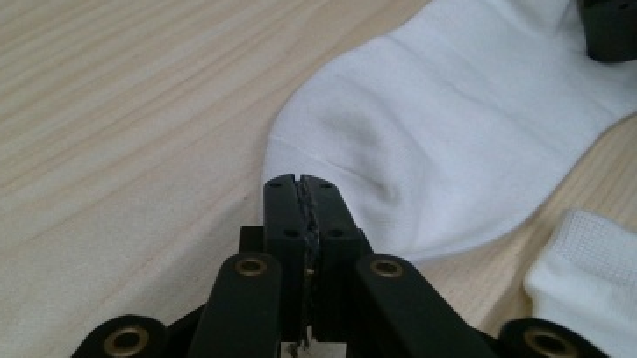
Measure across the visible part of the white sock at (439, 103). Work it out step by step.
Actual span ≈ 8.6 cm
Opposite edges: (393, 32), (517, 223)
Apparent span = √((517 - 393)² + (223 - 32)²) = 228 px
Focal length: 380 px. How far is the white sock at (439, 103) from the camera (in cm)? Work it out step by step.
Depth = focal length × actual span / apparent span = 380 × 8.6 / 228 = 14.3 cm
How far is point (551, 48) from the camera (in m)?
0.159
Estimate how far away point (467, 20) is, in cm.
16.2
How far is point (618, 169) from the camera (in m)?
0.134
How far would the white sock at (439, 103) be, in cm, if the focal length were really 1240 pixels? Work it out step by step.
Depth = focal length × actual span / apparent span = 1240 × 8.6 / 228 = 46.8 cm
